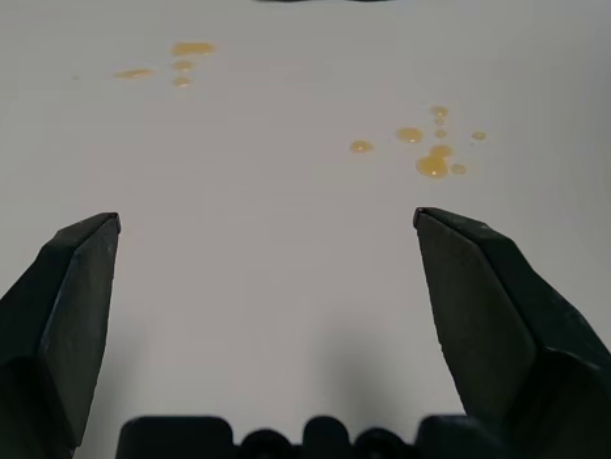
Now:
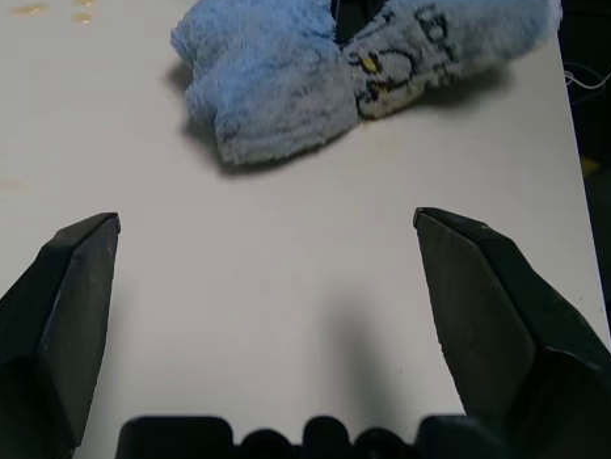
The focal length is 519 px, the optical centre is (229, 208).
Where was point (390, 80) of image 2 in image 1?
moved
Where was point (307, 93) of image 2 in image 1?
moved
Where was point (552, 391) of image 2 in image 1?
on the gripper
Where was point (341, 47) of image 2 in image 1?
moved
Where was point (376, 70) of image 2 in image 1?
moved
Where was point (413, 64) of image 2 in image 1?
moved
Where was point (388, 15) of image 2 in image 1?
moved
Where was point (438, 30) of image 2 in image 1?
moved
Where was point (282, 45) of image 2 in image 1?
moved
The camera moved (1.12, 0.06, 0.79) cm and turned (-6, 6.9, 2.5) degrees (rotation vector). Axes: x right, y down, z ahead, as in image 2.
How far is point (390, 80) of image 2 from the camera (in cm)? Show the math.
Match in image 1: it moved, so can't triangulate
Estimated depth ≈ 22.0 cm
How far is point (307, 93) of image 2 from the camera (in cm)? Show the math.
Match in image 1: it moved, so can't triangulate
Estimated depth ≈ 20.6 cm
